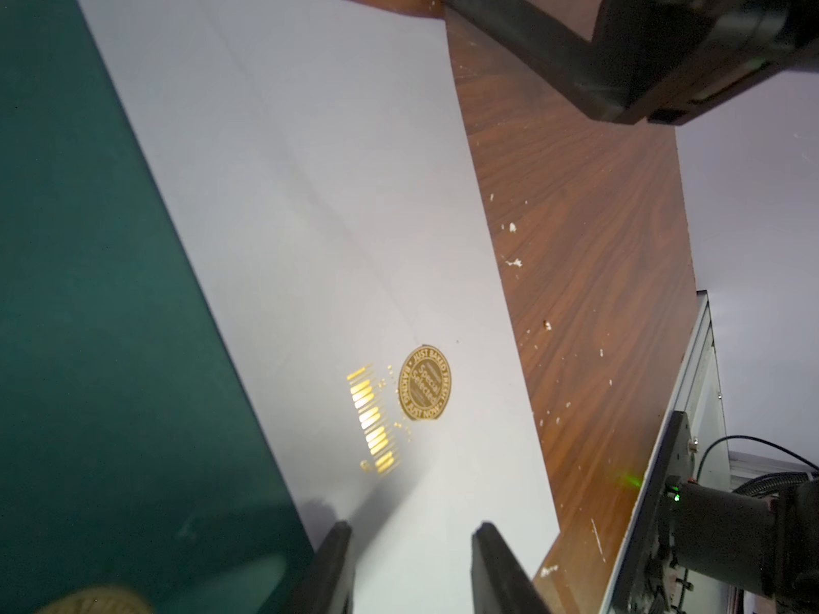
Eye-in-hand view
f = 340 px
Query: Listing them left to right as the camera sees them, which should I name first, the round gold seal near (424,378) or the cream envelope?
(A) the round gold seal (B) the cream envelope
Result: B
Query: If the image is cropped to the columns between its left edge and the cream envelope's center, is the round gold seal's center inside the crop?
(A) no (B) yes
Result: A
